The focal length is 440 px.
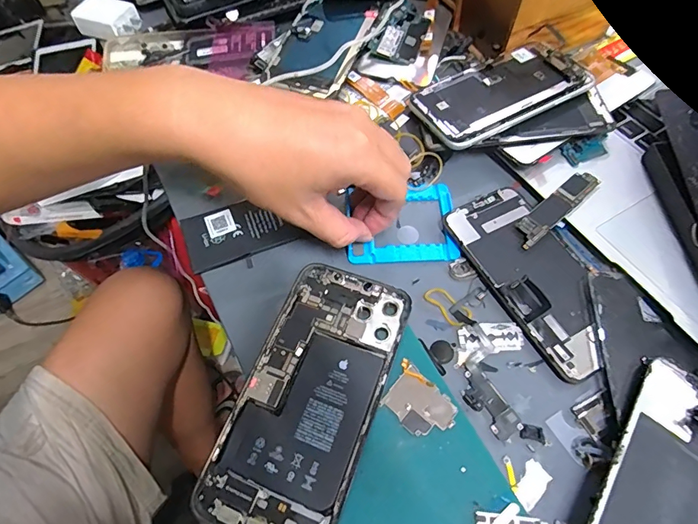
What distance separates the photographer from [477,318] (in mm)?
299

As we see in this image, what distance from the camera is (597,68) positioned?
1.288ft

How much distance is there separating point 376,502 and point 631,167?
31.6cm

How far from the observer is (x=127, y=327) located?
53.1cm

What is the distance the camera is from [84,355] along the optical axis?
1.675ft

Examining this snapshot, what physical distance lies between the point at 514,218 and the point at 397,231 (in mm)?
90

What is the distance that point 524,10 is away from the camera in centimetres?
36.8

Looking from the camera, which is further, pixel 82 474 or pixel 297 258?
pixel 82 474

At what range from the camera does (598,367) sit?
0.276 meters

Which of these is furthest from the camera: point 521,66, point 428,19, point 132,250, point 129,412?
point 132,250

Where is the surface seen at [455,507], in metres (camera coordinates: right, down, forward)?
(0.056, 0.129, 0.229)

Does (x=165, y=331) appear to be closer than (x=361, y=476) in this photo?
No

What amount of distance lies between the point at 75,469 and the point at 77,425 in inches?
1.76

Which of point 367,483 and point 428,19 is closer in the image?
point 367,483

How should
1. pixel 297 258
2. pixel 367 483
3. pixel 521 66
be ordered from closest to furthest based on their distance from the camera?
1. pixel 367 483
2. pixel 297 258
3. pixel 521 66

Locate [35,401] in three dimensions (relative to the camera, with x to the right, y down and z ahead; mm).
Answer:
(-348, 155, 484)

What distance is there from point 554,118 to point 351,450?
307mm

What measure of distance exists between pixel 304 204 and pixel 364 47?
224 mm

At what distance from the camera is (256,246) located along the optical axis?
33.2cm

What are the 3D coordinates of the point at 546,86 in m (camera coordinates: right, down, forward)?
(0.166, -0.148, 0.367)

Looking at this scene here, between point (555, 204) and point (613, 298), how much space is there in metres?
0.080

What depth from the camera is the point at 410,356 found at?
0.269m

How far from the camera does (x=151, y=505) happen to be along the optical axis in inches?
20.56
